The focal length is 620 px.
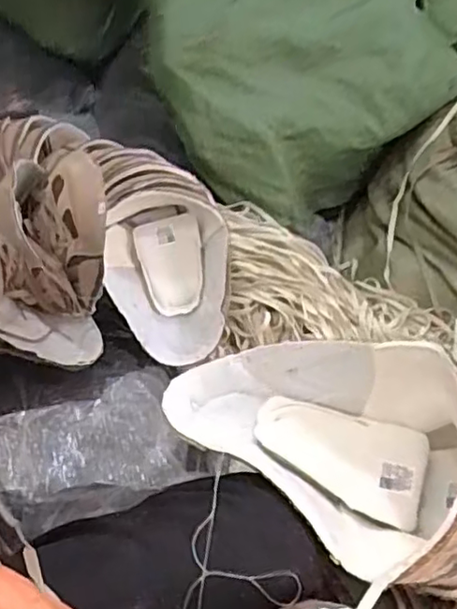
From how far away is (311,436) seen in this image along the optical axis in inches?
19.27

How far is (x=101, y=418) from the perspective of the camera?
0.721 metres

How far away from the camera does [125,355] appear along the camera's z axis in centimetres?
80.7

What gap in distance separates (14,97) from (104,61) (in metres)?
0.193

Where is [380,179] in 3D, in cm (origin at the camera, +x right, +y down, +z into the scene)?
(24.7, -19.9, 112.4)

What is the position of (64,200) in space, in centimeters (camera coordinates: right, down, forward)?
(-16.9, -10.3, 63.8)

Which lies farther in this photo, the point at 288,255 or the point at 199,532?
the point at 288,255

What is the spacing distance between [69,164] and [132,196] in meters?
0.187

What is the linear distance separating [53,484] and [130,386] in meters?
0.158

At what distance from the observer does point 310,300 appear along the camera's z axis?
90.2 centimetres

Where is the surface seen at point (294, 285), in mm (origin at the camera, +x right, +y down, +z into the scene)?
(89, -21, 906)

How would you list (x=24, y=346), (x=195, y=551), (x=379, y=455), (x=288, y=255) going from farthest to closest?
(x=288, y=255) → (x=24, y=346) → (x=379, y=455) → (x=195, y=551)

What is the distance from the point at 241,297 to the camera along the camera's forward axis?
2.893 feet

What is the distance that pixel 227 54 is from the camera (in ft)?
3.264

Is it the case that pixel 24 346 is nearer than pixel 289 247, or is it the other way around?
pixel 24 346

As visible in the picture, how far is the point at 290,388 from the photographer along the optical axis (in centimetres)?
50.1

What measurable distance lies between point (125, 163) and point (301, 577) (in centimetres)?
64.6

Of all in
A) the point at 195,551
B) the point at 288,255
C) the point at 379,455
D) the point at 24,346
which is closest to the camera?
the point at 195,551

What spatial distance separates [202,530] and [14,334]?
17.65 inches

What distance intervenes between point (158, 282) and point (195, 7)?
41.8 centimetres

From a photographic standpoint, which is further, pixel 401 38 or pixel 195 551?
pixel 401 38

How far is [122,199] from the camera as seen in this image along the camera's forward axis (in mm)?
824

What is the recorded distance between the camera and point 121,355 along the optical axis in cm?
81.0
